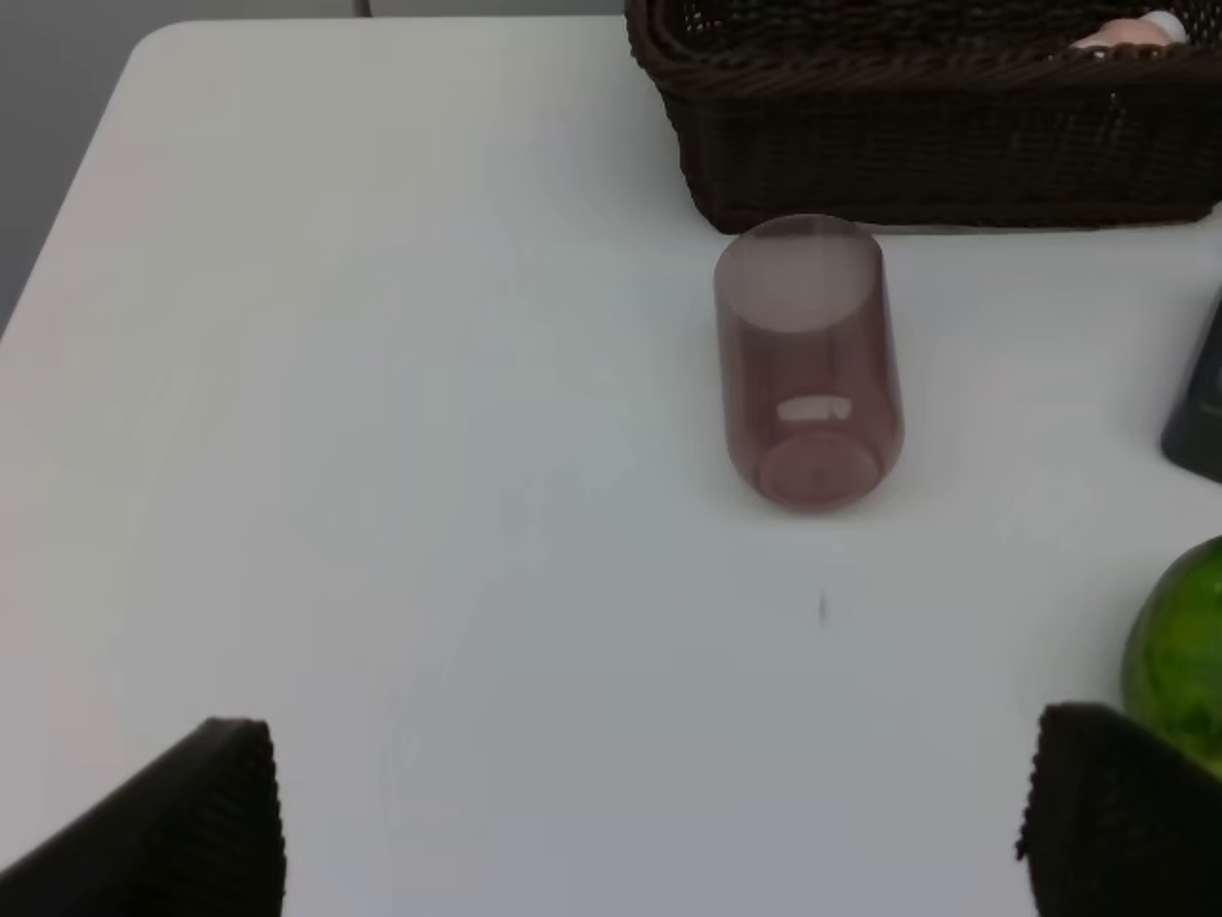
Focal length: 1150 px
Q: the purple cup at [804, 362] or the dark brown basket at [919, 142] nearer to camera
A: purple cup
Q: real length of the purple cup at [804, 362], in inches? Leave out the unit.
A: 4.4
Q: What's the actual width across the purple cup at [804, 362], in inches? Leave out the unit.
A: 2.4
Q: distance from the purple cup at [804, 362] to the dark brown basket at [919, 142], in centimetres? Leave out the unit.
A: 12.2
